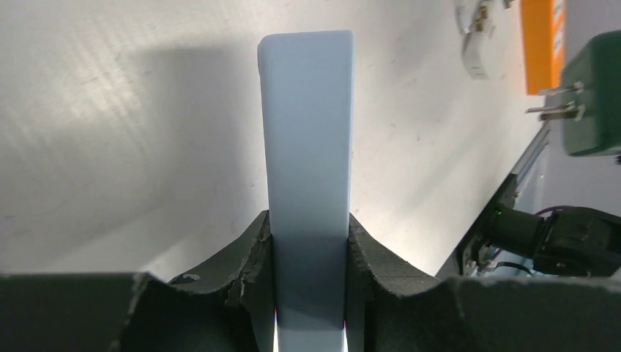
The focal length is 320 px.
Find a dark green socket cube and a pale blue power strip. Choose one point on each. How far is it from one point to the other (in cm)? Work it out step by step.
Dark green socket cube: pixel (592, 132), depth ≈ 15.2 cm
Pale blue power strip: pixel (305, 59), depth ≈ 9.0 cm
Offset in the image plane ≈ 13.7 cm
Depth offset = 15.2 - 9.0 = 6.2 cm
Straight-line distance = √(offset in the image plane² + depth offset²) = √(13.7² + 6.2²) = 15.0 cm
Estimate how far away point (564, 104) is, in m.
0.167
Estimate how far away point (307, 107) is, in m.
0.094
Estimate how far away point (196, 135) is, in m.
0.141
